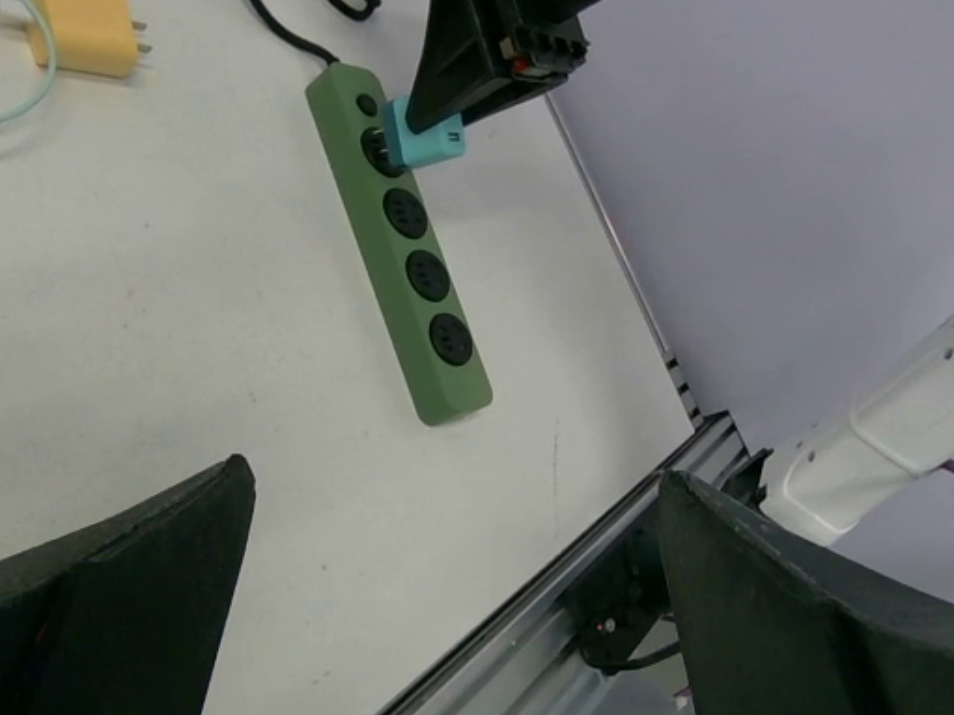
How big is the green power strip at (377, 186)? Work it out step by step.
Real size ~ 24.8 cm
Edges: (334, 64), (459, 414)
Apparent size = sqrt((459 - 334)**2 + (414 - 64)**2) = 372 px
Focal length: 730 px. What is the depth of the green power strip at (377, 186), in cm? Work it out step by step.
Depth = focal length * real size / apparent size = 730 * 24.8 / 372 = 48.7 cm
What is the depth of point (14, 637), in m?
0.075
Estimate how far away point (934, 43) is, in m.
0.613
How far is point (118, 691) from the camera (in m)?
0.097
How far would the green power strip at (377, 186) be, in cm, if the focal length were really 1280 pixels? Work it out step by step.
Depth = focal length * real size / apparent size = 1280 * 24.8 / 372 = 85.3 cm
